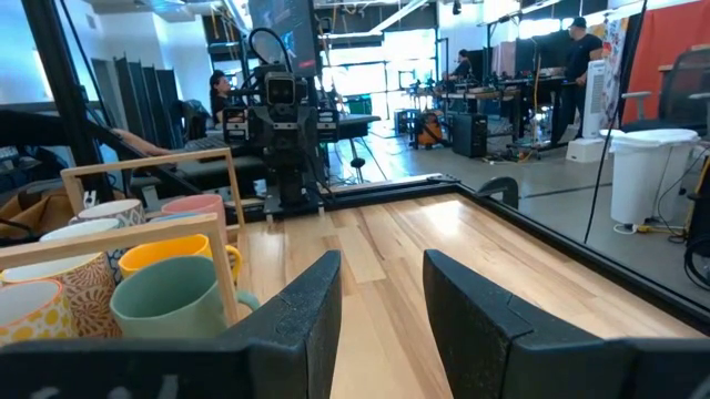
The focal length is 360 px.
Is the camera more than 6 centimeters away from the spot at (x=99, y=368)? no
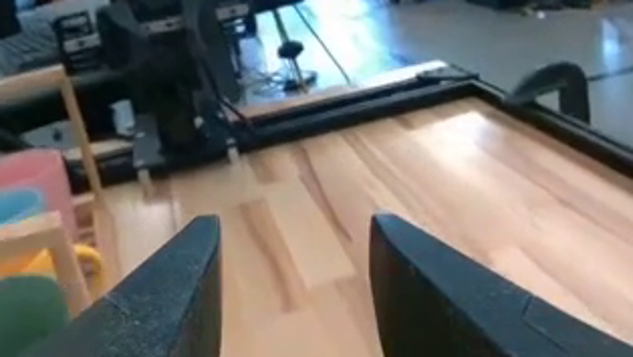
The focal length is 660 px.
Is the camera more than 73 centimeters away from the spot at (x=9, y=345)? no
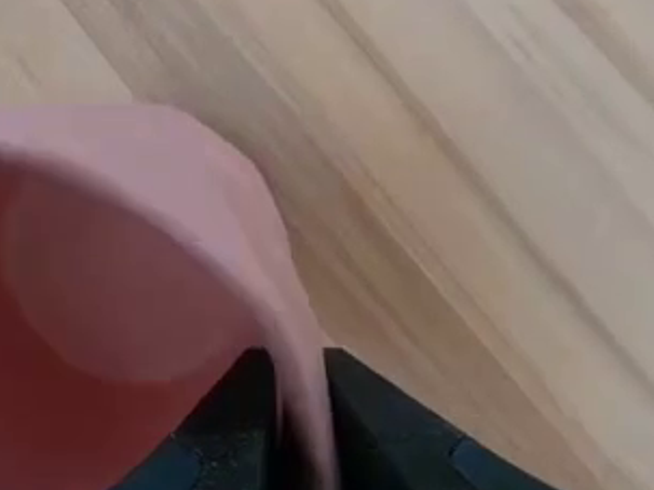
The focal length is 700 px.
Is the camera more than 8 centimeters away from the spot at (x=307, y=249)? yes
